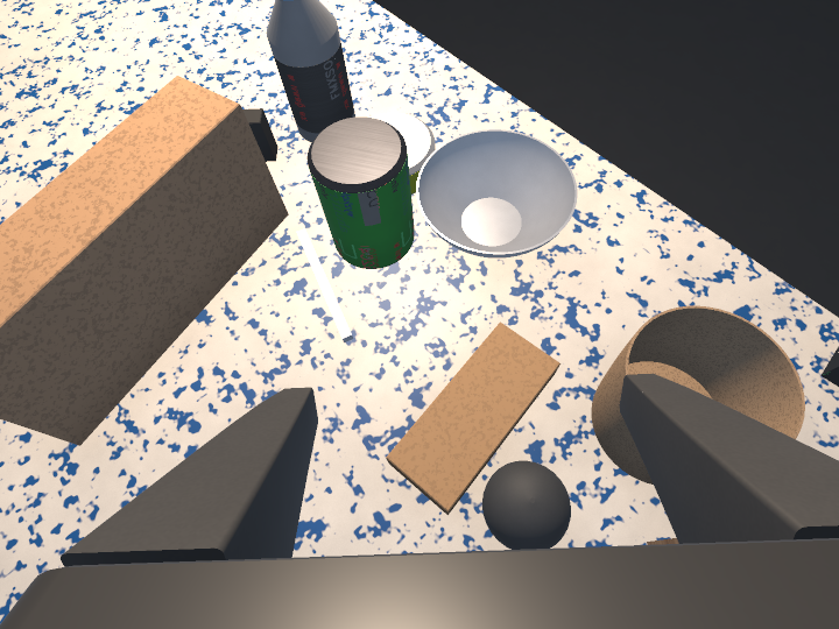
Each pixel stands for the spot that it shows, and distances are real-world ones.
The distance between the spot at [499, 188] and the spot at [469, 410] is 22.3 cm.
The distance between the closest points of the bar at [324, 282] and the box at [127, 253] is 2.4 cm.
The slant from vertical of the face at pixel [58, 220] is 90 deg.
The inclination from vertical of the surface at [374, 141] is 90 deg.
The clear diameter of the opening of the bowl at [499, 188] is 13.1 cm.
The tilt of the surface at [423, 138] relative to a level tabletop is 1 deg.
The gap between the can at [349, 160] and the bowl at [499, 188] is 0.4 cm.
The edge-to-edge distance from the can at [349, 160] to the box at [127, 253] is 5.2 cm.
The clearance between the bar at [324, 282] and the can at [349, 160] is 1.8 cm.
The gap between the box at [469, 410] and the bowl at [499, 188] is 5.2 cm.
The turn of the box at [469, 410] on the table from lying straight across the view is 50 deg.
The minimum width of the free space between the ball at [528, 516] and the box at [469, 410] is 0.9 cm.
